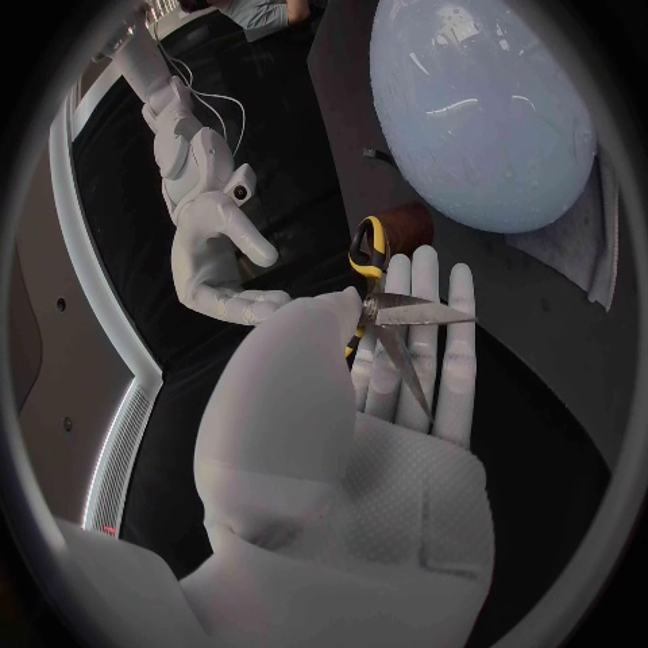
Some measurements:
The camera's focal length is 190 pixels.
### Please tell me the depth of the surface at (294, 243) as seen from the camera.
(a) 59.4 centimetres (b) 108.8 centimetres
(b) 108.8 centimetres

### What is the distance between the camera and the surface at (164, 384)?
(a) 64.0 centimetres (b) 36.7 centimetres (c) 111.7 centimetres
(c) 111.7 centimetres

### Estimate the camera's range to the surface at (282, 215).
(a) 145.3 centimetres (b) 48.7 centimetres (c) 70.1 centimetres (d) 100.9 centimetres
(d) 100.9 centimetres

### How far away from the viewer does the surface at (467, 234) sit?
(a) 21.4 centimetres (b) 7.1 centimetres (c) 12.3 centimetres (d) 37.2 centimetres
(a) 21.4 centimetres

